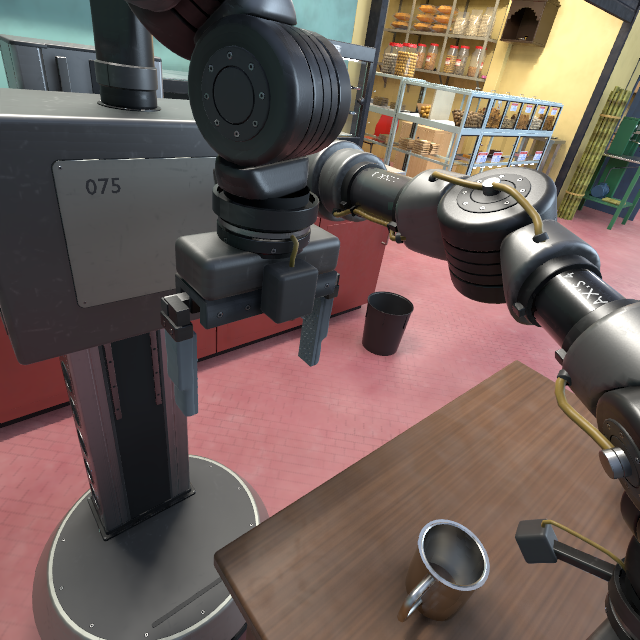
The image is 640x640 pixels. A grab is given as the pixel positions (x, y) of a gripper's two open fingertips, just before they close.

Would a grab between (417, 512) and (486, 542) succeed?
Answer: No

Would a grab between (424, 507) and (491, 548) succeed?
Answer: No

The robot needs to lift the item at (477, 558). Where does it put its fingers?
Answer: [[407, 561], [483, 596]]

